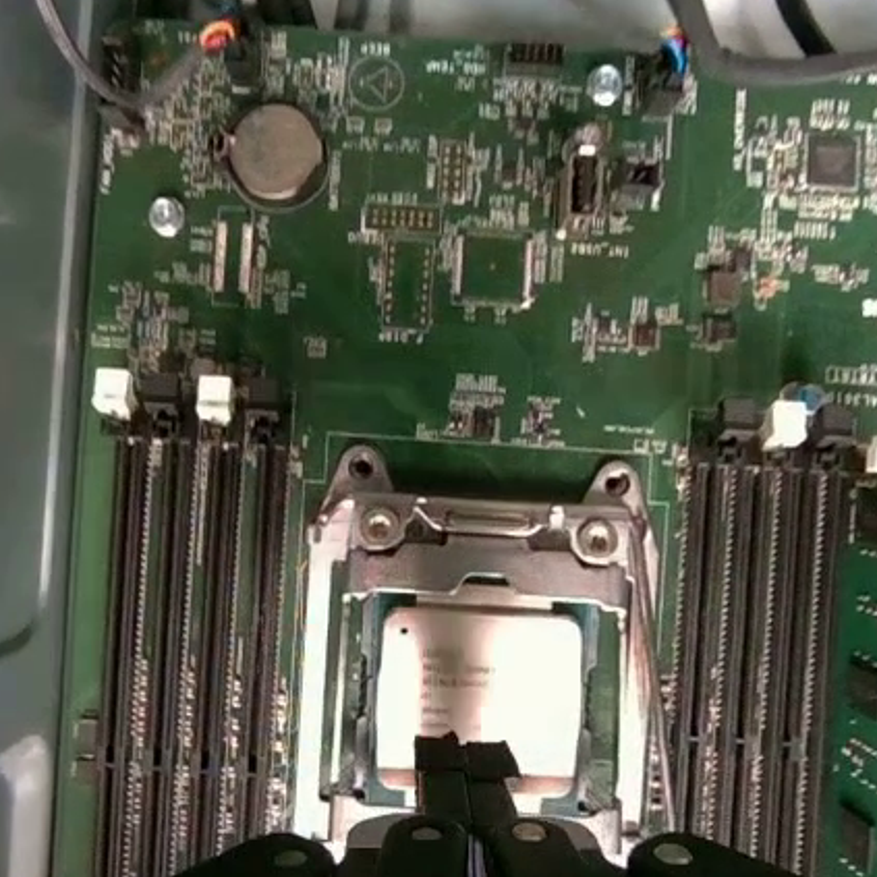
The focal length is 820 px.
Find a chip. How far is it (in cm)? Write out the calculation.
Location: (832, 152)
Endpoints: (832, 133), (832, 187)
Size in pixels = 187 − 133 = 54 px
Physical size ≈ 1.2 cm
Depth = focal length × physical size ÷ size in pixels = 820 × 1.2 ÷ 54 = 18.2 cm
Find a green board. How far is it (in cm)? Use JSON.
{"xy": [417, 305], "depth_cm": 18.0}
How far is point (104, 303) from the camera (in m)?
0.18
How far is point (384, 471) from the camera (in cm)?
17.9
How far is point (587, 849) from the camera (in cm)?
11.2
